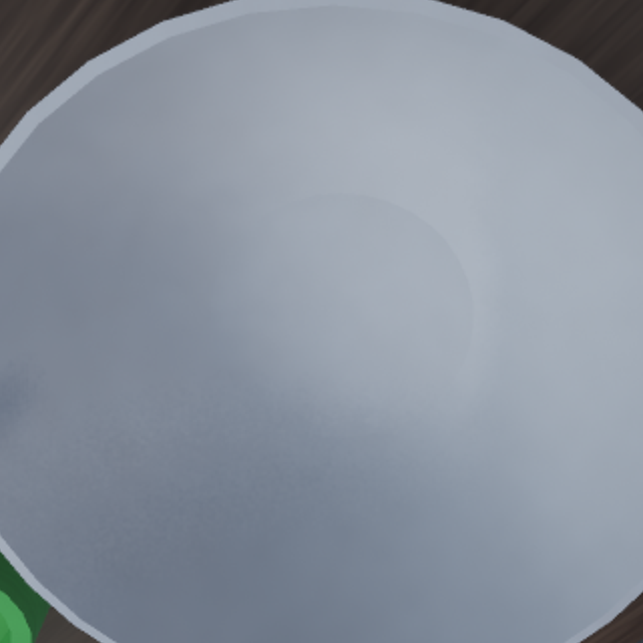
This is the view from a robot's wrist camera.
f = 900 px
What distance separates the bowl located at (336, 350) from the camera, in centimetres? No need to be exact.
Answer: About 28 centimetres.
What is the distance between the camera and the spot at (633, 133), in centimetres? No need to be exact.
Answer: The spot at (633, 133) sits about 19 centimetres away.
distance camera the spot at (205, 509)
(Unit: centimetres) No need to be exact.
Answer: Roughly 28 centimetres from the viewpoint.
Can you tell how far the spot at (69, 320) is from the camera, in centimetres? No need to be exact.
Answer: I'd estimate 25 centimetres.
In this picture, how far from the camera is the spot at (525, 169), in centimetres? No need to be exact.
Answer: Looks like 24 centimetres.
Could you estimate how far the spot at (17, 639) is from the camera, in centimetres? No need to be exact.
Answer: About 29 centimetres from the camera.
